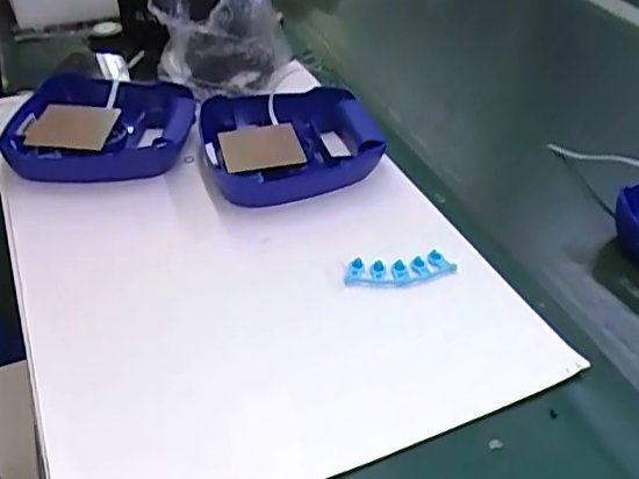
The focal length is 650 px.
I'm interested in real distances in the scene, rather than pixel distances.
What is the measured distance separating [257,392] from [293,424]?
7.0cm

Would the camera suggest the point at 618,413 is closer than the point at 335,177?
Yes

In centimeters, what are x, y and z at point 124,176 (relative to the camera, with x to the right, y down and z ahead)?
(-19.3, -6.3, 64.6)

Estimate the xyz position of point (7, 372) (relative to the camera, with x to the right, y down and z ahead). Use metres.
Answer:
(-0.442, 0.188, 0.922)

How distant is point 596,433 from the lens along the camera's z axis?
446mm

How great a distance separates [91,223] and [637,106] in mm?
650

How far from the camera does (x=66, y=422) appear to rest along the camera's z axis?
3.192ft

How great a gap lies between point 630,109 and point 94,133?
622 mm

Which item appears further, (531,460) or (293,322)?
(293,322)

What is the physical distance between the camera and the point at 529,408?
46.0 cm

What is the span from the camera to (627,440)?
17.39 inches

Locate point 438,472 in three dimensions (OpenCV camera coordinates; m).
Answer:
(0.077, 0.151, 0.423)

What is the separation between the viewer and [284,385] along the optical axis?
3.002 ft

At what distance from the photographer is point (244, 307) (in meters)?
0.824

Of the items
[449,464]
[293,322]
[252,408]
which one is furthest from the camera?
[252,408]

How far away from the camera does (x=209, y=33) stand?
0.767 m

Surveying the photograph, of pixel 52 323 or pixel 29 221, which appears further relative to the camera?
pixel 52 323

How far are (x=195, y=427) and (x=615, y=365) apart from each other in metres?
0.704

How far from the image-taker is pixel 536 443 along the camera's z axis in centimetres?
44.2

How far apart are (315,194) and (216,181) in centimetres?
9.7

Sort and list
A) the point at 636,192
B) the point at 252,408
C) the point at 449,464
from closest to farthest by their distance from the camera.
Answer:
the point at 449,464 → the point at 636,192 → the point at 252,408

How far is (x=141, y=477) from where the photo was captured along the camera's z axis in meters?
1.021

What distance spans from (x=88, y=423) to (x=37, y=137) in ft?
1.510
